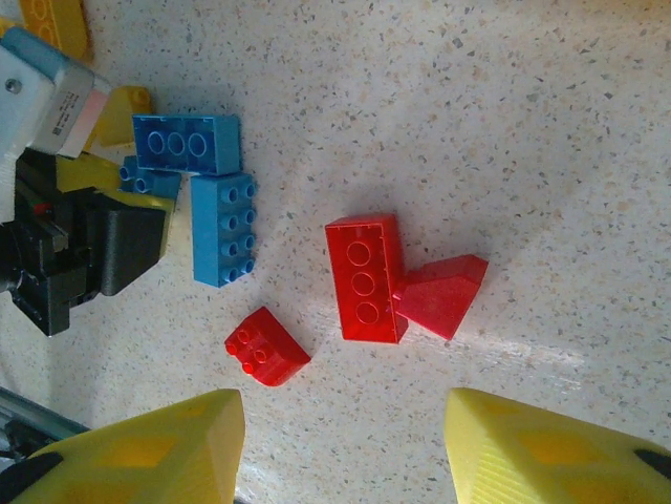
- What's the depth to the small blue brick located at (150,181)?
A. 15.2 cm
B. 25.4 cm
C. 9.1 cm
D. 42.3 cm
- B
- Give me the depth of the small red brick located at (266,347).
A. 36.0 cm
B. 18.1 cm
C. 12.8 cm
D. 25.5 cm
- D
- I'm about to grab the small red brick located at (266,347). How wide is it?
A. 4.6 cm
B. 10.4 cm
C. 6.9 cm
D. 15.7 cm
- A
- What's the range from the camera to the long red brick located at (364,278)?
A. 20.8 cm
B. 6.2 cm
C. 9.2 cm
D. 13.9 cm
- A
